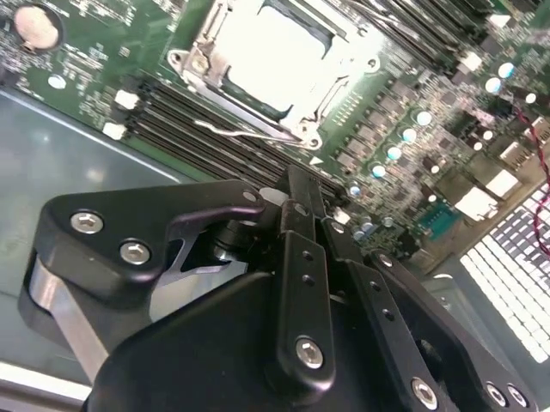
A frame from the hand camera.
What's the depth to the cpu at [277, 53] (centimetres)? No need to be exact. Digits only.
18

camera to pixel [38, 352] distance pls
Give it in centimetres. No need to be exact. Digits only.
9

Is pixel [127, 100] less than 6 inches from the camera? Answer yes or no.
No

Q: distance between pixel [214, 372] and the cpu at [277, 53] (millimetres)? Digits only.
164

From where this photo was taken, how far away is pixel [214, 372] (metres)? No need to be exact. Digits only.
0.06

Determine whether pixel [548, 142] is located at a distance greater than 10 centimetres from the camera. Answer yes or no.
Yes

